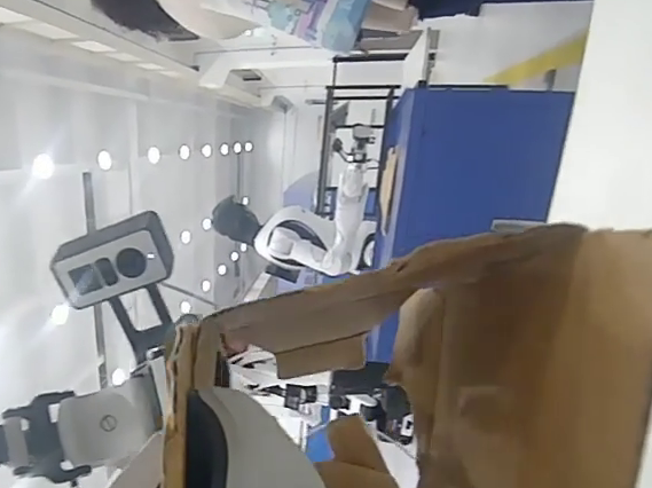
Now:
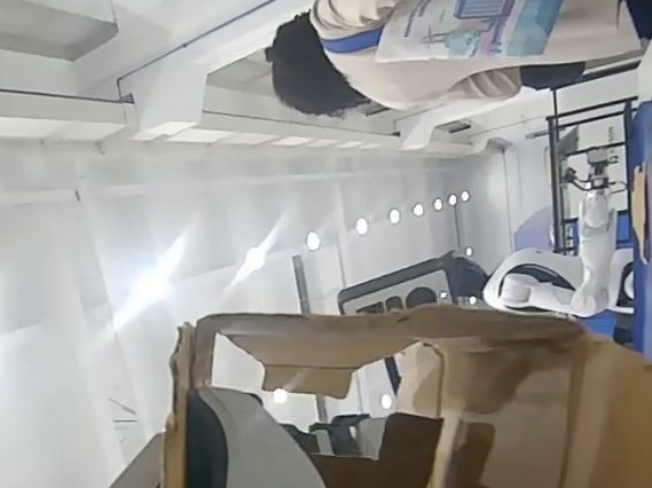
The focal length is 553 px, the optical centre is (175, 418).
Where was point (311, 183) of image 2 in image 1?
[107, 98]
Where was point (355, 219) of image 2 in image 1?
[148, 146]
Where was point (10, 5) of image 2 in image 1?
out of view
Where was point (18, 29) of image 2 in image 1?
out of view
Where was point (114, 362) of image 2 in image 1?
out of view
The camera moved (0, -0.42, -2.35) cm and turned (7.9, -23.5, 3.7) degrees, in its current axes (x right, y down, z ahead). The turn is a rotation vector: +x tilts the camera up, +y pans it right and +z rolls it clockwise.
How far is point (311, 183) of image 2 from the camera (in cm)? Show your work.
Same point in image 1: (107, 98)
Lens distortion: small
Corrected for the turn = (107, 98) rotated by (-7.9, 23.5, -3.7) degrees = (318, 184)
Parallax in x = 318 - 311 = 7 px, too small to triangulate
Depth: about 687.2 cm
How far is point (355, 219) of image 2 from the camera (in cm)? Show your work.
Same point in image 1: (148, 146)
Lens distortion: small
Corrected for the turn = (148, 146) rotated by (-7.9, 23.5, -3.7) degrees = (363, 218)
Parallax in x = 363 - 355 = 8 px, too small to triangulate
Depth: about 720.0 cm
